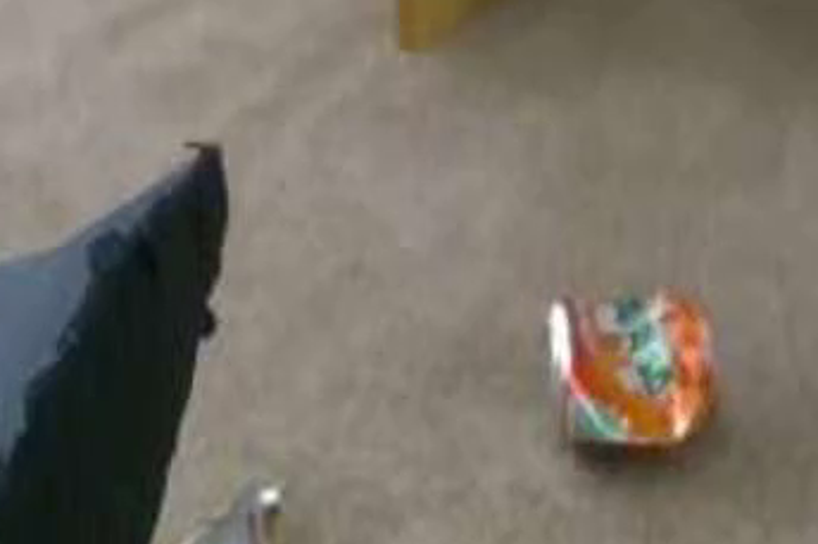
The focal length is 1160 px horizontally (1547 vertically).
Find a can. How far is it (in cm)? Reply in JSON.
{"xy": [633, 369], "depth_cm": 68.1}
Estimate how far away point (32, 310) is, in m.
0.099
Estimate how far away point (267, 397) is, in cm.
73.1
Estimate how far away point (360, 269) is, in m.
0.828
